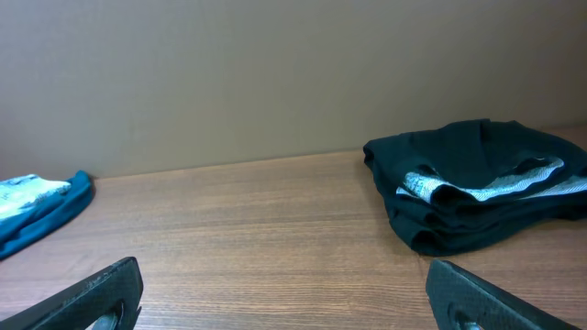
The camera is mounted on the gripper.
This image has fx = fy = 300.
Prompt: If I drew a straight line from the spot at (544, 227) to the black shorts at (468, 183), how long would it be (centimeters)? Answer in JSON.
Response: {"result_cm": 9}

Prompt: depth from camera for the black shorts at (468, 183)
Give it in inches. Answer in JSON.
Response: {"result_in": 15}

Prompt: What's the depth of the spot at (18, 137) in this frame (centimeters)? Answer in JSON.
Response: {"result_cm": 72}

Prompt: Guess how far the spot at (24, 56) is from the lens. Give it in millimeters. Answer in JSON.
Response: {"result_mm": 604}

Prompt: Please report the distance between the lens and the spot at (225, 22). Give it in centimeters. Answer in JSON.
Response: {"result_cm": 52}

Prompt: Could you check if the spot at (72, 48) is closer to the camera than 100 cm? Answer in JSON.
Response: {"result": true}

